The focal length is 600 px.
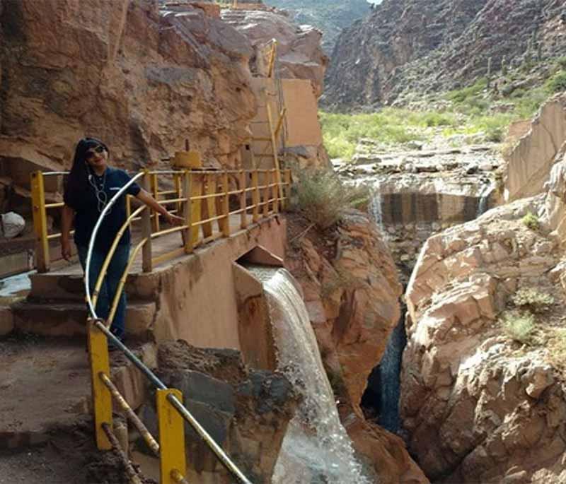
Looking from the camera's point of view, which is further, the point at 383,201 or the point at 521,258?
the point at 383,201

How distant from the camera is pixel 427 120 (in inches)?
2104

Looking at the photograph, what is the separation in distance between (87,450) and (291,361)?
473 cm

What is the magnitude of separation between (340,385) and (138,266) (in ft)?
21.0

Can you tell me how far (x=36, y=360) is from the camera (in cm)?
449

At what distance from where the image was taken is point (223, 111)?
45.7 feet

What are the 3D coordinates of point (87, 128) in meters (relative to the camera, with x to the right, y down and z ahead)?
(-3.45, -1.99, 10.66)

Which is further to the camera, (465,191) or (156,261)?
(465,191)

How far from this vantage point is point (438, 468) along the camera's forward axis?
14828 mm

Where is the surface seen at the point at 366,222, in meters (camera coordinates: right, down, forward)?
(1.99, -0.47, 14.34)

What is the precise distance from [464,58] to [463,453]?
5816 centimetres

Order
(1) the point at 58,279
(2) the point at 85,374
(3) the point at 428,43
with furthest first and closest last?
(3) the point at 428,43 → (1) the point at 58,279 → (2) the point at 85,374

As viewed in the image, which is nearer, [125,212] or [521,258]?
[125,212]

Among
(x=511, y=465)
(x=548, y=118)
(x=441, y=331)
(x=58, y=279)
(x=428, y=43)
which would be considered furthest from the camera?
(x=428, y=43)

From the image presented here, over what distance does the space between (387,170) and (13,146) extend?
77.9 ft

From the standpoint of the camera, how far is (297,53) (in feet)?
93.8

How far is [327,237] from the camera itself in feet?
44.9

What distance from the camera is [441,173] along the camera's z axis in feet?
95.1

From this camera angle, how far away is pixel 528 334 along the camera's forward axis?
14336 mm

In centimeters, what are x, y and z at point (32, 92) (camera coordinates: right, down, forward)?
(-405, -243, 980)

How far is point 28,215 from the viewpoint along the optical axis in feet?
31.0

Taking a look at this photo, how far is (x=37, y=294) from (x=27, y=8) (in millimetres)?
6139

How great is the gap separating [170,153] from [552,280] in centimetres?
1076
